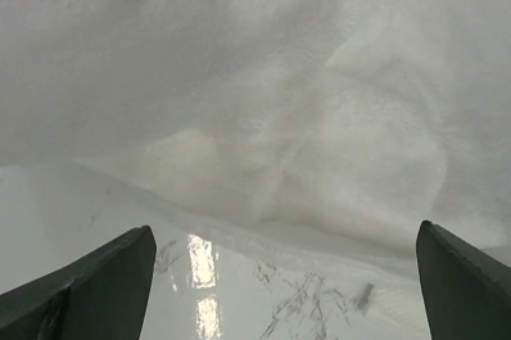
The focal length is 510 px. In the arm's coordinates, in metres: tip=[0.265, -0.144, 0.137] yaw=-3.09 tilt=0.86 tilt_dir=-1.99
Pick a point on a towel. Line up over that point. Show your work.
Towel: pixel (325, 77)
Where the gripper would land: (182, 189)
Offset right in the image ≈ 0.066 m
Offset up in the image ≈ 0.053 m
Image right, in the arm's axes = (cos(yaw), sin(yaw)) = (cos(-3.09), sin(-3.09)) = (-0.999, -0.052)
Image up, in the arm's axes = (-sin(yaw), cos(yaw)) = (0.052, -0.999)
Move = offset right × image right + offset up × image up = 0.066 × (-0.999, -0.052) + 0.053 × (0.052, -0.999) = (-0.063, -0.056) m
New position = tip + move = (0.265, -0.144) + (-0.063, -0.056) = (0.202, -0.200) m
Length of the move = √((-0.063)² + (-0.056)²) = 0.084 m
Lined up before moving (within 0.02 m)? 0.084 ≥ 0.02, so no
